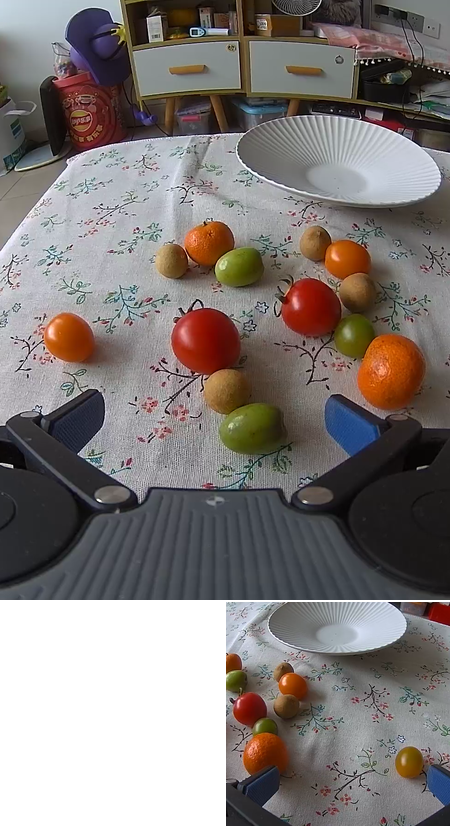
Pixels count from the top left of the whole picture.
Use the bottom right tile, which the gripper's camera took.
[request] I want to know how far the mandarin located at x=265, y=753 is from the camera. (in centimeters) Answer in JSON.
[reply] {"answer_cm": 17.8}
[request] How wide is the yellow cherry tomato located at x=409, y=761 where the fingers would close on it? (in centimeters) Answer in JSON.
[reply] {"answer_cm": 2.8}
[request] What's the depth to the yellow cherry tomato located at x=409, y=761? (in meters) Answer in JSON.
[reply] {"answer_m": 0.208}
